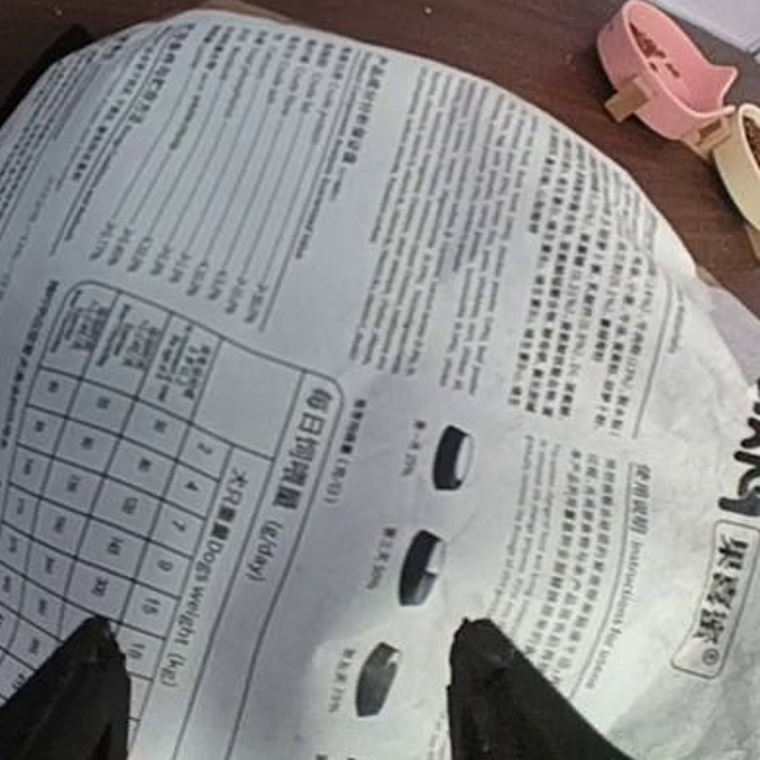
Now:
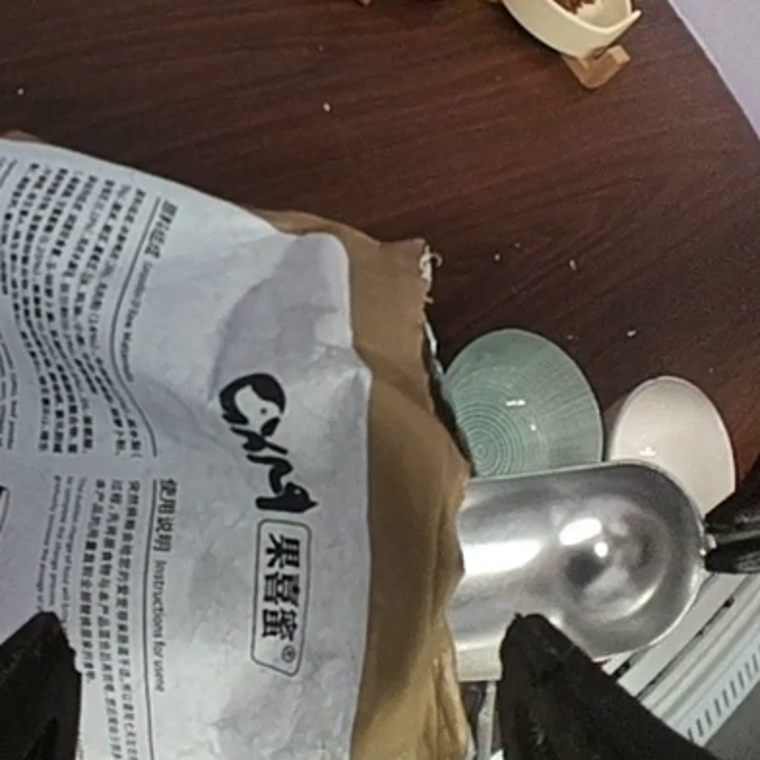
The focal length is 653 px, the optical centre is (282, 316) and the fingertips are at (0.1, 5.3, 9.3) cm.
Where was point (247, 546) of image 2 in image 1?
[705, 542]
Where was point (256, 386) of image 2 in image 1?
out of view
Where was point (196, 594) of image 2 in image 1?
[662, 581]
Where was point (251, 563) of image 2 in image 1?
[706, 559]
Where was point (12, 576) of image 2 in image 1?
[478, 533]
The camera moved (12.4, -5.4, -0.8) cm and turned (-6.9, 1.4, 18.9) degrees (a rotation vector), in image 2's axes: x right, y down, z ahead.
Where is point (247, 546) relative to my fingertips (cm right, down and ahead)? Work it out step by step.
Match in image 1: (705, 542)
Lens distortion: too large to triangulate
Estimated depth ≈ 15.4 cm
Right of the camera ≈ -0.9 cm
Down from the camera ≈ 5.7 cm
Offset = (right, down, depth) - fingertips = (-0.9, 5.7, 15.4) - (0.1, 5.3, 9.3) = (-1.0, 0.4, 6.1) cm
If I closed now, would that point be between the fingertips? no
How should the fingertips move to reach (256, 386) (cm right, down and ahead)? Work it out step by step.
Match in image 1: out of view, so can't triangulate
Estimated depth ≈ 15.0 cm
Right of the camera = (x - centre x) * depth / focal length = (256 - 282) * 15.0 / 653 = -0.6 cm
Down from the camera = (y - centre y) * depth / focal length = (386 - 316) * 15.0 / 653 = 1.6 cm
Offset = (right, down, depth) - fingertips = (-0.6, 1.6, 15.0) - (0.1, 5.3, 9.3) = (-0.7, -3.7, 5.7) cm
If I closed now, would that point be between the fingertips? no
